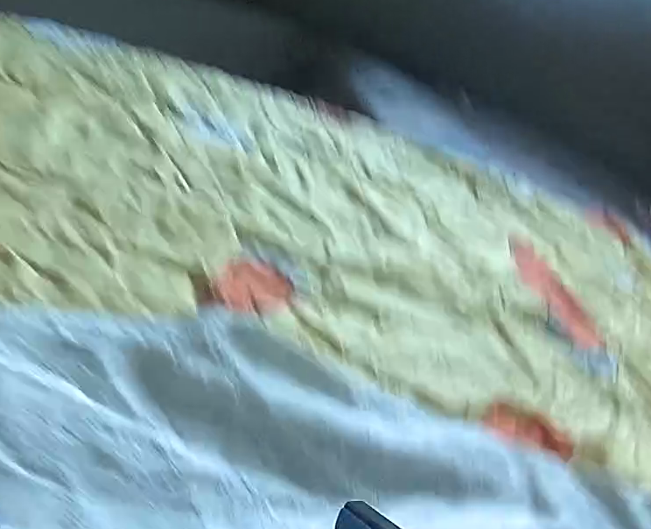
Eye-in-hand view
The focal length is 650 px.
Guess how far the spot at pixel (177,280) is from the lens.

0.346 meters

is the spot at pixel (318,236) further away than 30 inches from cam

No

